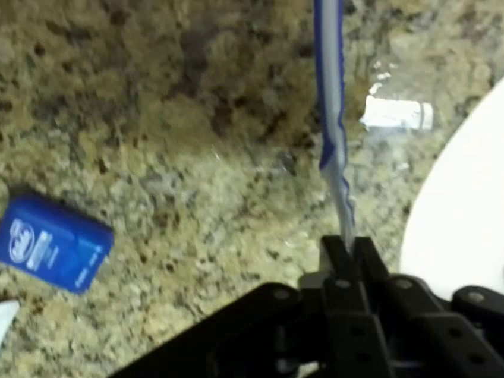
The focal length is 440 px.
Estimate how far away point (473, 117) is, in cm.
21.0
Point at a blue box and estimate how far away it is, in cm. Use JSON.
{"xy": [51, 242], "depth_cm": 21.6}
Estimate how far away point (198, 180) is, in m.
0.22
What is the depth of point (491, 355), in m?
0.09
